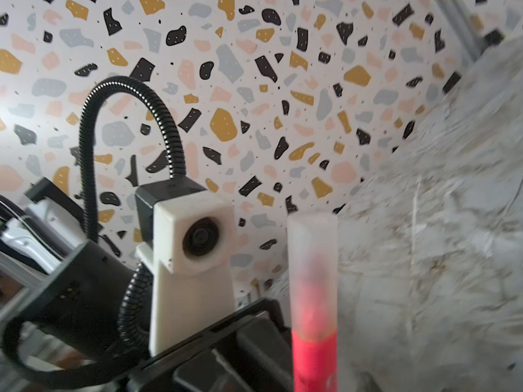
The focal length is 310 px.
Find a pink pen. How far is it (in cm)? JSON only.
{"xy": [312, 228], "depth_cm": 9.2}
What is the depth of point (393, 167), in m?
0.62
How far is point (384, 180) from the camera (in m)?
0.61
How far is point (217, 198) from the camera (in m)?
0.15
